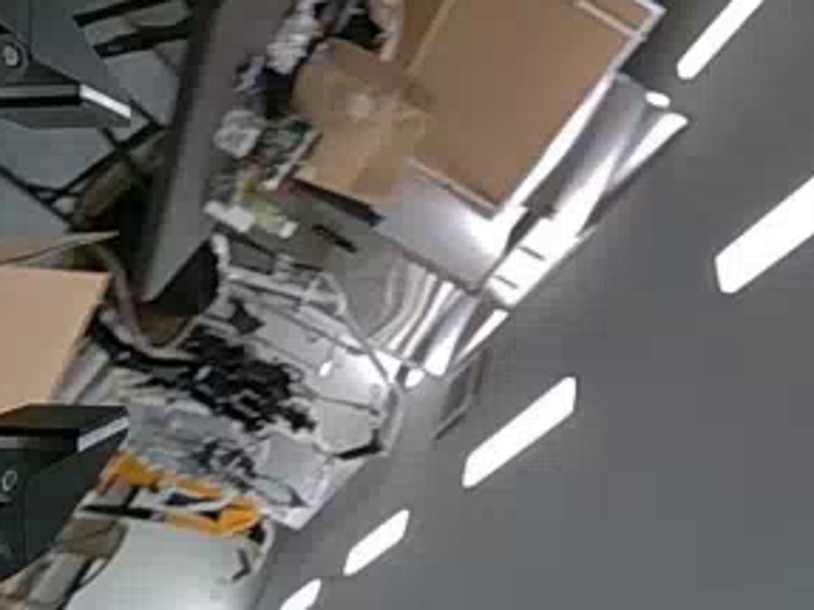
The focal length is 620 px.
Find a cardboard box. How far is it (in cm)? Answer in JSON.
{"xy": [364, 103], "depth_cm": 143.2}
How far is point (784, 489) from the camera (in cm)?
207.1
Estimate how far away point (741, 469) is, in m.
2.29
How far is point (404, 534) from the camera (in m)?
5.10
